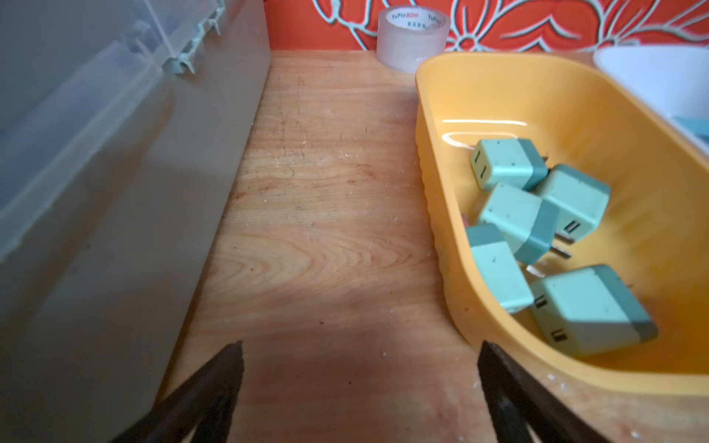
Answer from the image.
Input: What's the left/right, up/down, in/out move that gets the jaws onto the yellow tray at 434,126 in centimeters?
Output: The fingertips need to go 5.0 cm to the right, 6.2 cm up and 10.8 cm forward.
